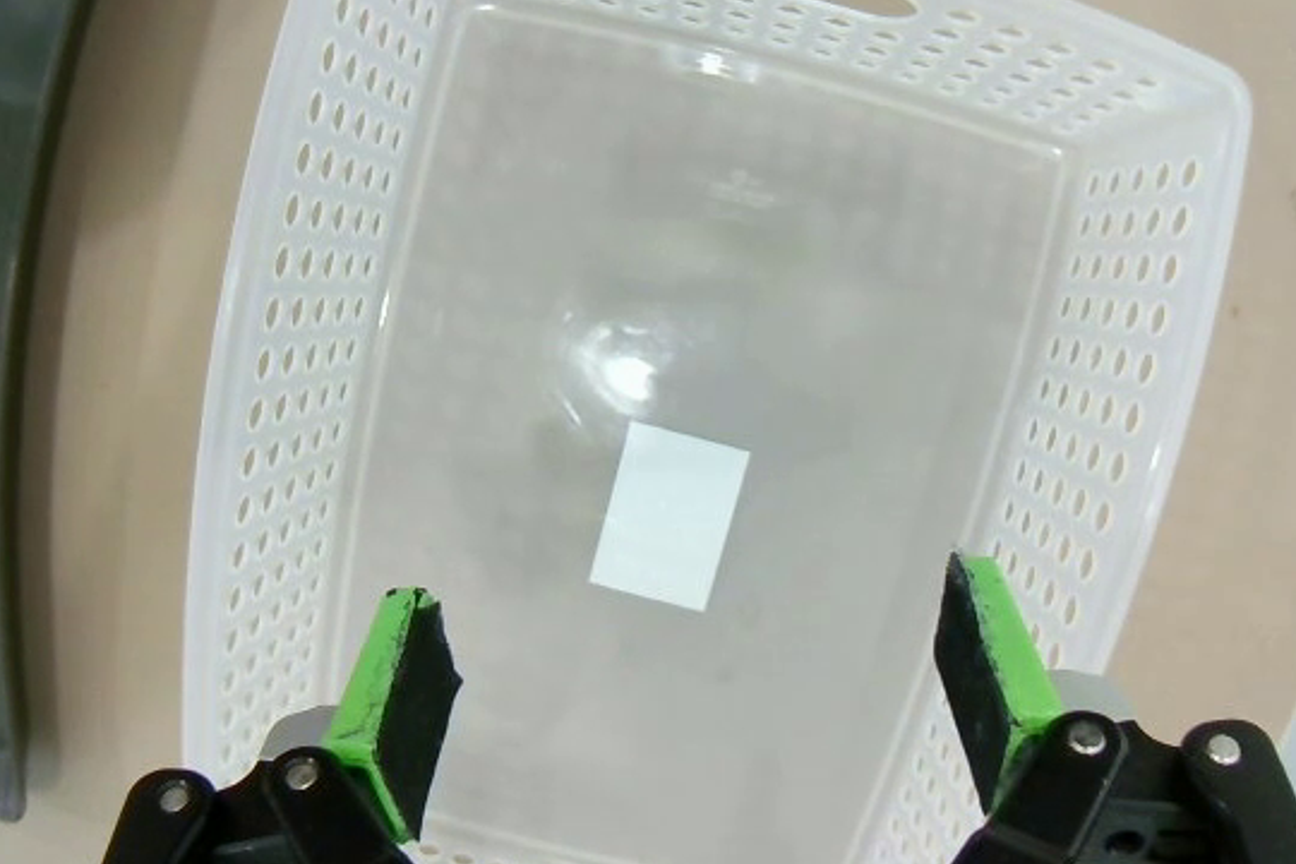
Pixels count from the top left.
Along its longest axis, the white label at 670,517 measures 51 mm.
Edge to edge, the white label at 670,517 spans 36 mm.
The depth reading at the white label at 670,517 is 254 mm.
